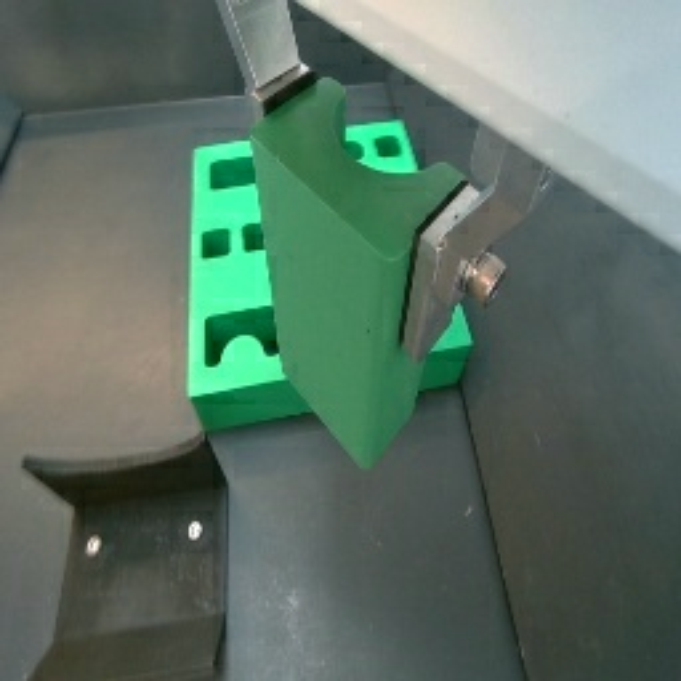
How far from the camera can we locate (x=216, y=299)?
35.8 centimetres

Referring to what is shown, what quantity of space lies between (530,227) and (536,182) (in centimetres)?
29.7

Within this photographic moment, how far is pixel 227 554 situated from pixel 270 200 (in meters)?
0.25

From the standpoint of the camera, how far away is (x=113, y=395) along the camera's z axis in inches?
14.79

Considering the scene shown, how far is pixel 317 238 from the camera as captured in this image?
0.13 metres

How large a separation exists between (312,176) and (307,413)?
0.26 meters

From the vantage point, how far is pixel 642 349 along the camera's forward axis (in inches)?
10.59

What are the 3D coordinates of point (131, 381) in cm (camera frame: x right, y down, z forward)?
(-18.6, 2.9, 38.2)

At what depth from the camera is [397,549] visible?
320 mm

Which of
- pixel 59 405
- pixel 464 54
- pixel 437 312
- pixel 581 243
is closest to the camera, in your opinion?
pixel 464 54

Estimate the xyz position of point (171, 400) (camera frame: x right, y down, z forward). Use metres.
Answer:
(-0.145, 0.041, 0.374)

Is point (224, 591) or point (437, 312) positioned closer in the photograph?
point (437, 312)

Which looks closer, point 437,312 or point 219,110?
point 437,312

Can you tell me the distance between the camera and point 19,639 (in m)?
0.29

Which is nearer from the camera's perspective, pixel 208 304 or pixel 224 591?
pixel 224 591

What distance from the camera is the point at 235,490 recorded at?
33.9 centimetres

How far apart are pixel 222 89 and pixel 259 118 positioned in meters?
0.50

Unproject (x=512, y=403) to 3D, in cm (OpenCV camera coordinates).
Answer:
(14.3, 3.7, 32.9)

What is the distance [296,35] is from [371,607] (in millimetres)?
508

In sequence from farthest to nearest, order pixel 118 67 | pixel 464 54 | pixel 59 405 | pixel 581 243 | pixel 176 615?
pixel 118 67 → pixel 59 405 → pixel 581 243 → pixel 176 615 → pixel 464 54

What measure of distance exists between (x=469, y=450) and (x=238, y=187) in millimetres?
289

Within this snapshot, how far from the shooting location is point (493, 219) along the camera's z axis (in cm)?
10.0

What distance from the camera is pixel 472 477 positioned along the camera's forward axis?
343 mm
